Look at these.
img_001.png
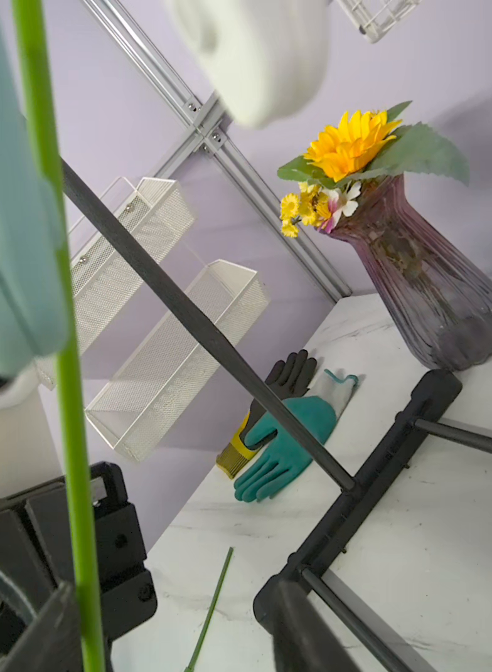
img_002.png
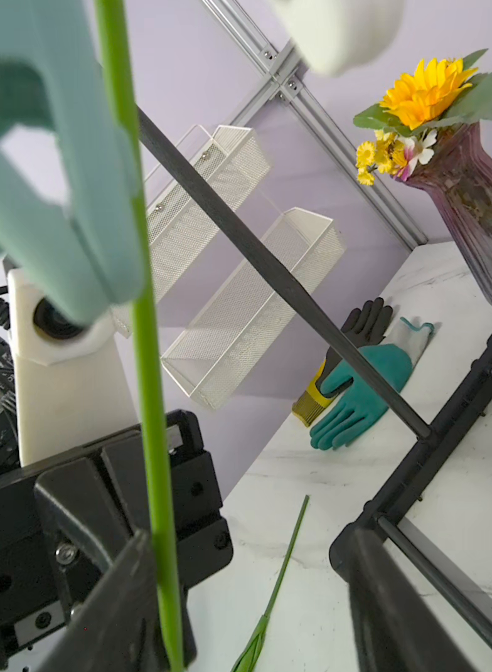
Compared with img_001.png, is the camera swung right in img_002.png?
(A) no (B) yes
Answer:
(A)
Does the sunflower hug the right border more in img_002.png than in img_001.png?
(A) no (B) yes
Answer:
(B)
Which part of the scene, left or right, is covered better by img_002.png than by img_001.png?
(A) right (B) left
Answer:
(B)
